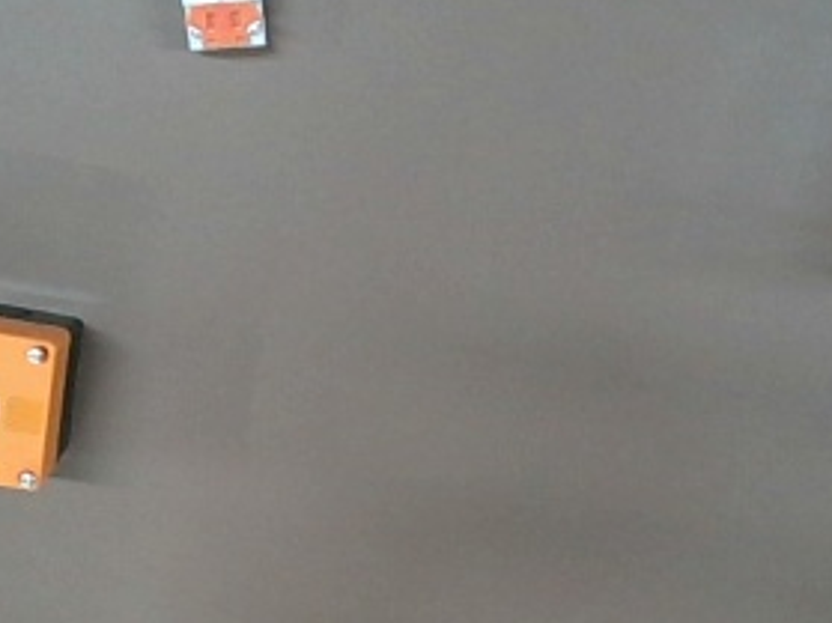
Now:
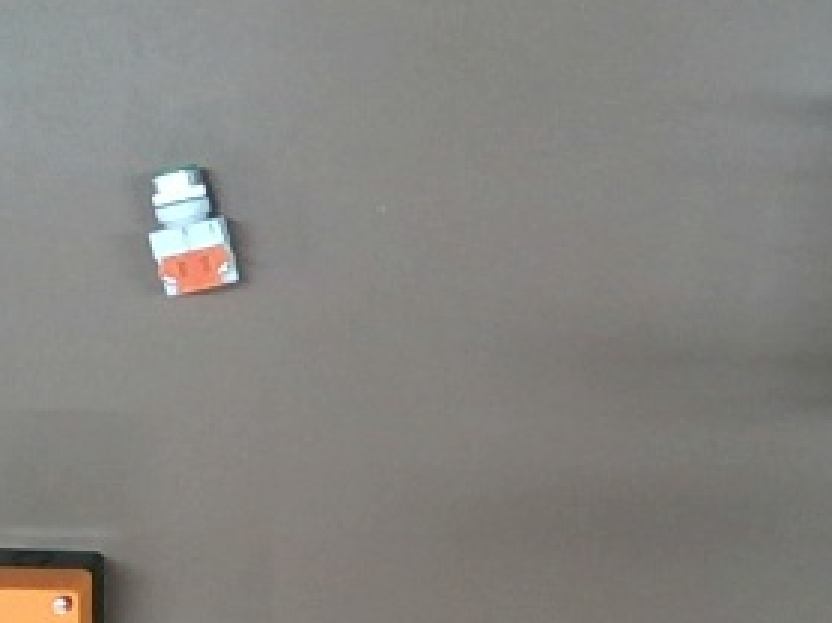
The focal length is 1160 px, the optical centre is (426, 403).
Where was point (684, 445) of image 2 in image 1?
[695, 295]
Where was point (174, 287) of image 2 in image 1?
[198, 40]
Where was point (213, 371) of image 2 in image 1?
[225, 141]
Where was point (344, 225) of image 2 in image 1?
[384, 6]
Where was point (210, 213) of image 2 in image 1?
out of view
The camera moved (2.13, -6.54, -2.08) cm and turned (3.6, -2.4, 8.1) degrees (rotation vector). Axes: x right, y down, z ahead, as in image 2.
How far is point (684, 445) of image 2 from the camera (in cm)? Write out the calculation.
In image 1: (695, 295)
Lens distortion: small
With the camera's turn undone = (695, 295) rotated by (-3.6, 2.4, -8.1) degrees = (732, 327)
Disparity in y = 327 - 445 = -118 px
Pixels from centre = 327 - 403 = -76 px
Depth = (focal length * move down - pixels from centre * move ahead) / disparity = (1160 * (-6.54) - (-76) * (-2.08)) / (-118) = (-7586.4 - 158.08) / (-118) = -7744.48 / (-118) = 65.6 cm
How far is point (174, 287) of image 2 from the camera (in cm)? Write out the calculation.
In image 1: (198, 40)
Lens distortion: small
With the camera's turn undone = (198, 40) rotated by (-3.6, 2.4, -8.1) degrees = (209, 152)
Disparity in y = 152 - 287 = -135 px
Pixels from centre = 152 - 403 = -251 px
Depth = (focal length * move down - pixels from centre * move ahead) / disparity = (1160 * (-6.54) - (-251) * (-2.08)) / (-135) = (-7586.4 - 522.08) / (-135) = -8108.48 / (-135) = 60.1 cm
